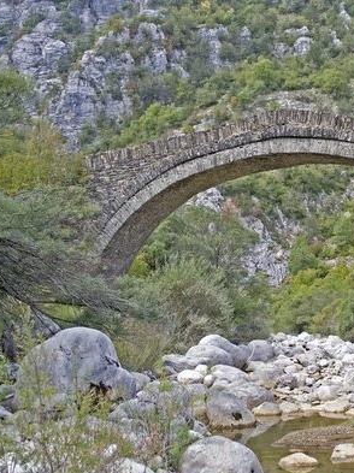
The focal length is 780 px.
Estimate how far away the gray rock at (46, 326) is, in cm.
837.5
